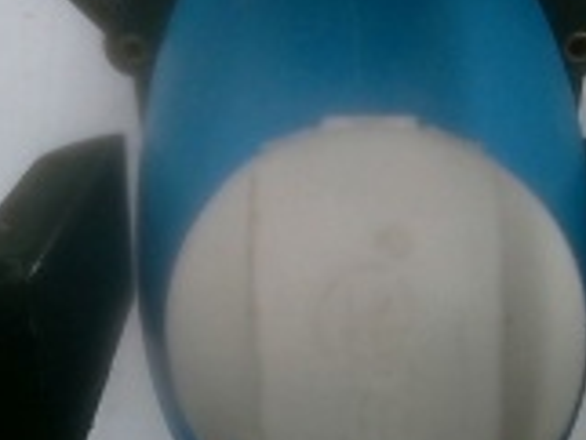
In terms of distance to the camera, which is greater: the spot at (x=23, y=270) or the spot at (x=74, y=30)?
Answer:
spot at (x=74, y=30)
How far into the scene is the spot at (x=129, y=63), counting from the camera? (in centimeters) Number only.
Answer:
11.0
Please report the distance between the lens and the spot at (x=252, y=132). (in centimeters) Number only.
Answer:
6.7
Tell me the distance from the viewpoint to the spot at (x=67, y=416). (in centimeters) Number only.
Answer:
9.8
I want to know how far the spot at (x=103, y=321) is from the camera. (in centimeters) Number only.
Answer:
11.0
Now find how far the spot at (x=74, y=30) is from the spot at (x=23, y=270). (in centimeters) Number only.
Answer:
30.8
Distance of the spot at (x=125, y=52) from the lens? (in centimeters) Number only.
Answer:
11.0
